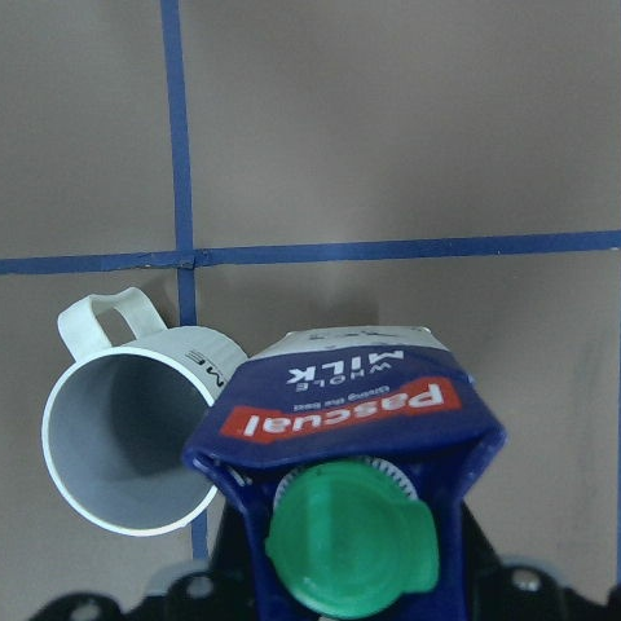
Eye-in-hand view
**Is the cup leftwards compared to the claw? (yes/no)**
yes

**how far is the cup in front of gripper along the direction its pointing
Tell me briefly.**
The cup lies ahead of the gripper tips, along the gripper axis, by 16 centimeters.

